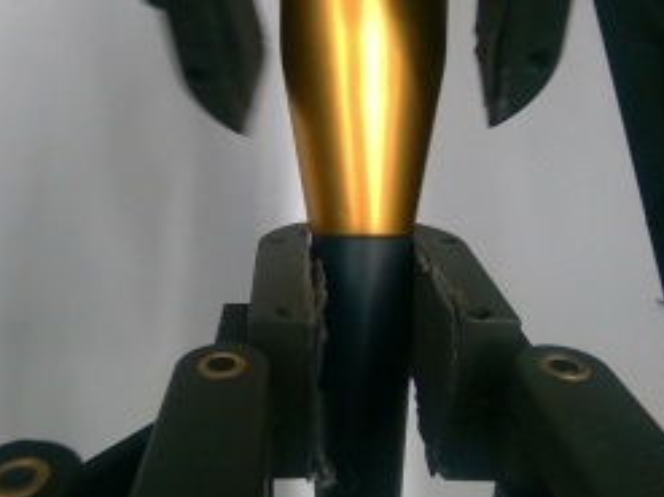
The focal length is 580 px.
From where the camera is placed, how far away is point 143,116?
0.200 meters

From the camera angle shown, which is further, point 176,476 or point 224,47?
point 224,47

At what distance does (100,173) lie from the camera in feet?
0.638

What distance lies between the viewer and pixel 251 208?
0.193 m

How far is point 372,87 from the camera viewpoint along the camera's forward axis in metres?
0.075

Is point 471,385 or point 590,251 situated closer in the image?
point 471,385

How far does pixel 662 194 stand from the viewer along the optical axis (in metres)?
0.266

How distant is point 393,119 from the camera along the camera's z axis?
76 mm

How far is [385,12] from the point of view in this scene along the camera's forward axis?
72mm

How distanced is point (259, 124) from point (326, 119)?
12.8 cm

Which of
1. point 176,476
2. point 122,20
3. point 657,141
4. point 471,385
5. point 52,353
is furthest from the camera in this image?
point 657,141

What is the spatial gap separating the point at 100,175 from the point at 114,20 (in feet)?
0.203

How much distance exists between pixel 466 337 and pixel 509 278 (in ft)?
0.400

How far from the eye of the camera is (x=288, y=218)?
0.630ft

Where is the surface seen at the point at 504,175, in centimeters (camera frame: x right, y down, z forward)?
(5.7, -2.4, 19.6)

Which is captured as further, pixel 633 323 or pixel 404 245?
pixel 633 323

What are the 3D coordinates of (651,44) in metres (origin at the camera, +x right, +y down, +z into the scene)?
(0.146, -0.093, 0.269)

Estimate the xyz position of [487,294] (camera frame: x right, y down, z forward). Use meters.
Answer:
(0.021, 0.006, 0.078)

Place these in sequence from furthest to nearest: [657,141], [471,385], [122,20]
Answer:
[657,141]
[122,20]
[471,385]

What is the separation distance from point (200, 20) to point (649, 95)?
9.91 inches

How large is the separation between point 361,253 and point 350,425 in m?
0.026

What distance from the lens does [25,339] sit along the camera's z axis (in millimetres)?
181

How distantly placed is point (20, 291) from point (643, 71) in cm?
27.4
